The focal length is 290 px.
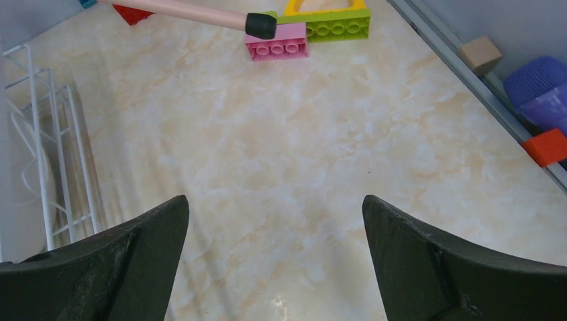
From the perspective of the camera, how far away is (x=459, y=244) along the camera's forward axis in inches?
3.42

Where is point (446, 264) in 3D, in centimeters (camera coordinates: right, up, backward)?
(4.3, -2.7, -7.6)

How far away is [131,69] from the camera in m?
0.36

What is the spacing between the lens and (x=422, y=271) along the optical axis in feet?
0.29

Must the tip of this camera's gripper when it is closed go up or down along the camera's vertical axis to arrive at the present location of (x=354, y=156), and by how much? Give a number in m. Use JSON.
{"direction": "up", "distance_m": 0.026}

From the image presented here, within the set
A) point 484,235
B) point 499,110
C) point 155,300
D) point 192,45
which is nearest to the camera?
point 155,300

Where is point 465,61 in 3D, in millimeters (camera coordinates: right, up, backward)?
(192, 106, -303)

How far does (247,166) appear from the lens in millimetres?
290

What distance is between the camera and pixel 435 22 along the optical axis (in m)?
0.32

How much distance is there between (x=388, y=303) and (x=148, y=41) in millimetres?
397

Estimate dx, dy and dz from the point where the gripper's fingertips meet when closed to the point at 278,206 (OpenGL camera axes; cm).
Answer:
(-0.1, -2.1, -12.3)

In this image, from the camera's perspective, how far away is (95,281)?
0.07 meters

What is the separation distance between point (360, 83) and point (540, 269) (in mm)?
261

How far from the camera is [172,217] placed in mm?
124

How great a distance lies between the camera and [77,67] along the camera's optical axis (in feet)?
1.25

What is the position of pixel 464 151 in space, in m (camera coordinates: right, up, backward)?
(0.161, 0.010, -0.256)

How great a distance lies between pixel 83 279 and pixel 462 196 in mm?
267

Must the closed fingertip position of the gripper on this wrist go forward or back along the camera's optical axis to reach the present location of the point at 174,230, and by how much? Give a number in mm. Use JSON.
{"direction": "back", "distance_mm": 21}

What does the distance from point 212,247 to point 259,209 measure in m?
0.06

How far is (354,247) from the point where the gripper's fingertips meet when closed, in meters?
0.13

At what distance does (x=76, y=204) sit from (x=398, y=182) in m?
0.34

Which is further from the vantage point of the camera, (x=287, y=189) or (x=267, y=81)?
(x=267, y=81)

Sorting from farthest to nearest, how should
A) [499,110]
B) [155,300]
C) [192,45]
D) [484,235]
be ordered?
[192,45] > [499,110] > [484,235] > [155,300]

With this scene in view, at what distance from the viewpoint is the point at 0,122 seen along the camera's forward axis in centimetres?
22.4

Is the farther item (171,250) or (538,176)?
(538,176)

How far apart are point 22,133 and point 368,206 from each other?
0.29 meters

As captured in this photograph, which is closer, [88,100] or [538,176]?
[538,176]
